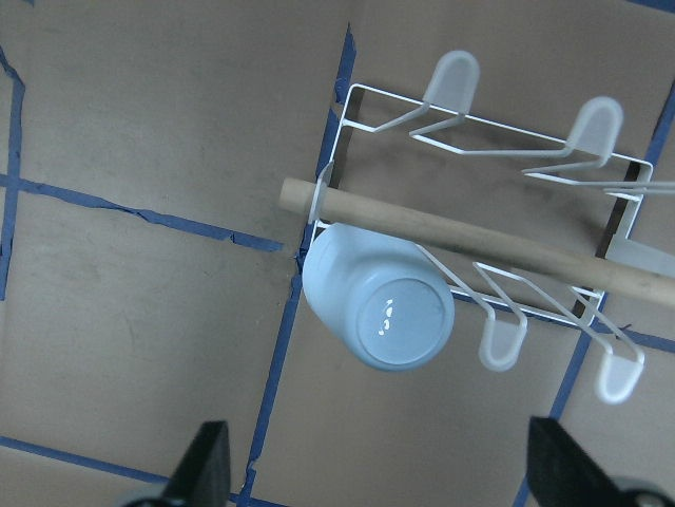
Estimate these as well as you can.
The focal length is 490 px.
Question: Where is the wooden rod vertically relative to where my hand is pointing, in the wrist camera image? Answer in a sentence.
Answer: Shift 4.8 cm up to line up.

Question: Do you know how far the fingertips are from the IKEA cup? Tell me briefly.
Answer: About 8.1 cm.

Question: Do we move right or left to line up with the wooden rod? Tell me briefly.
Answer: From what I can see, right.

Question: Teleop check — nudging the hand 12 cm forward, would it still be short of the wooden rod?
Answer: No.

